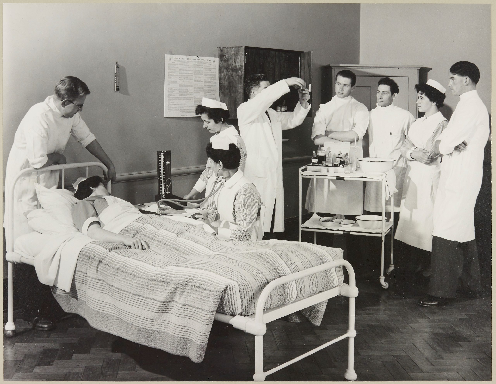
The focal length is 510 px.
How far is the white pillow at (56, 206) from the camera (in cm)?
316.6
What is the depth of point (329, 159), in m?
4.28
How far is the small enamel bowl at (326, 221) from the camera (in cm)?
425.0
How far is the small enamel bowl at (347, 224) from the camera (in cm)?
409.8
